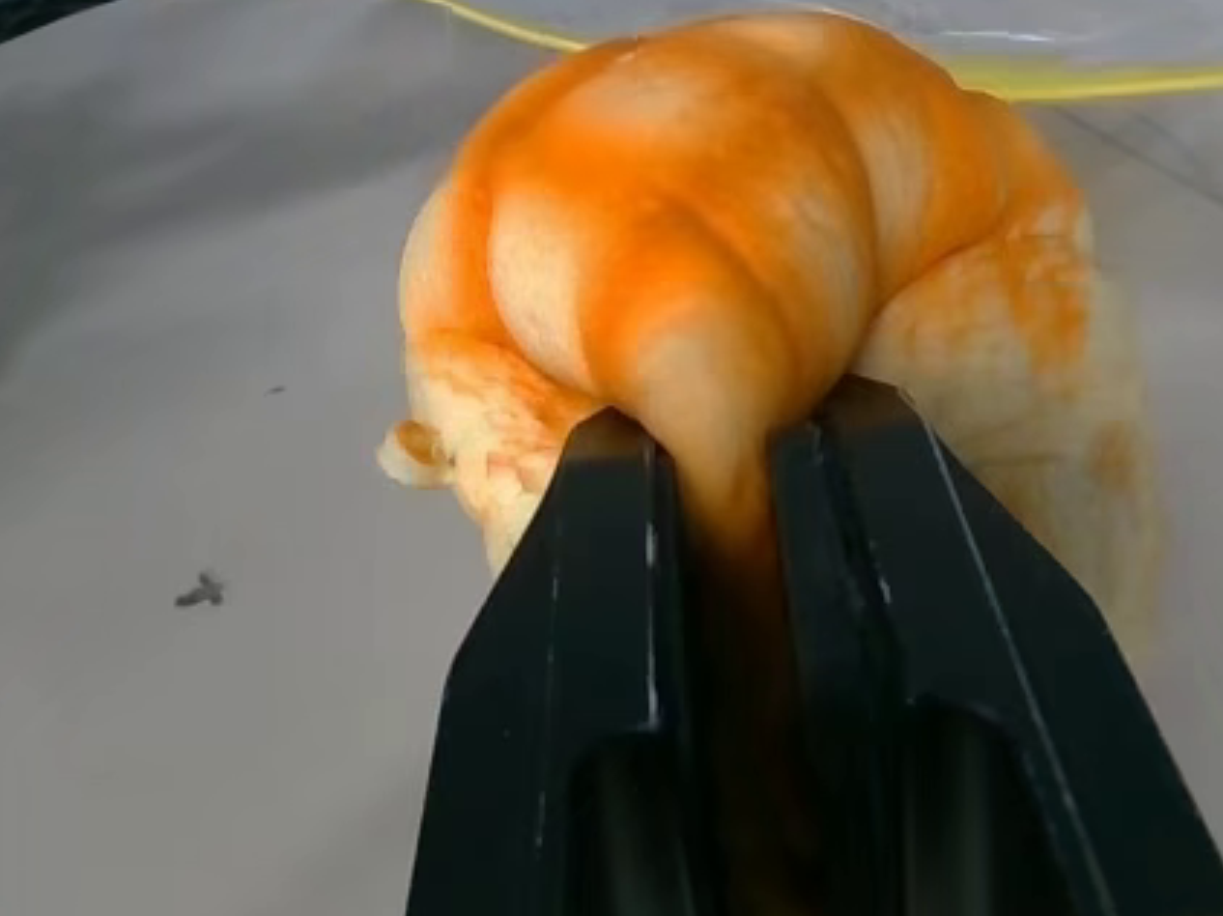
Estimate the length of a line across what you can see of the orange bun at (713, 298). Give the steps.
True size ~ 7.1 cm
Opposite edges: (404, 256), (1133, 356)
Apparent size = sqrt((1133 - 404)**2 + (356 - 256)**2) = 736 px
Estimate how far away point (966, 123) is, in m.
0.104
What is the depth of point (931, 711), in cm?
6.0
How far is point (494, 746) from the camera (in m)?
0.061
